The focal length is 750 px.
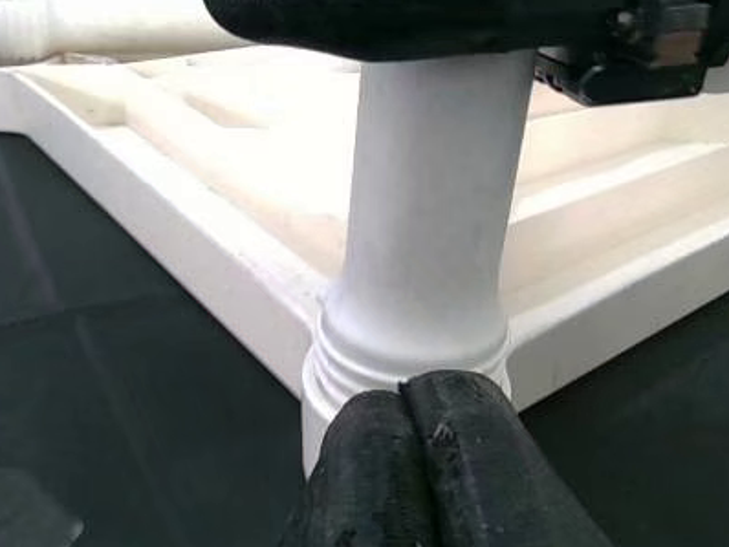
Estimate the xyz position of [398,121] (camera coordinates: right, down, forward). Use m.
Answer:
(0.006, -0.025, 0.126)

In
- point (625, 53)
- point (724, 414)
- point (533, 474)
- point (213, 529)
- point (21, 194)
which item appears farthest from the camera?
point (21, 194)

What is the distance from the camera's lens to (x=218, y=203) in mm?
250

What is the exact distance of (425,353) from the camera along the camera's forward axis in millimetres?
149

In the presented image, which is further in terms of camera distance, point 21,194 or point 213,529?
point 21,194

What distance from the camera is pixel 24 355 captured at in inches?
8.86

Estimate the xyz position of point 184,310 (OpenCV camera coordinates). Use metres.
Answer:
(-0.062, 0.013, 0.252)

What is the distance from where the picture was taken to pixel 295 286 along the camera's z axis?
0.21 m

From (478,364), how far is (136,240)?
180mm

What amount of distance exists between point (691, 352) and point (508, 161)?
150mm

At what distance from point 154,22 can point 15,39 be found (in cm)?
7.0

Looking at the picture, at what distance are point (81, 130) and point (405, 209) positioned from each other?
211 mm

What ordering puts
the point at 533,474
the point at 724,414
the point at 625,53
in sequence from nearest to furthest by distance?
the point at 533,474 → the point at 625,53 → the point at 724,414

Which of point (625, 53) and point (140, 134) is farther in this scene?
point (140, 134)

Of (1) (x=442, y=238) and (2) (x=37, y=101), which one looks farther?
(2) (x=37, y=101)

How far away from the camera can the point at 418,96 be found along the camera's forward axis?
120 mm

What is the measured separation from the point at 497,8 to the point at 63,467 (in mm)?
154

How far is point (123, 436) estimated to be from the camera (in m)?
0.20

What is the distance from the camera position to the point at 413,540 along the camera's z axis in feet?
0.20

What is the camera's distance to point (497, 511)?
6.3cm

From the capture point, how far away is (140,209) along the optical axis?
10.66 inches

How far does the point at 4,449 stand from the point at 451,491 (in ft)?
0.53

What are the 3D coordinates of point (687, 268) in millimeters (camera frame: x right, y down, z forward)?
(106, -2, 244)
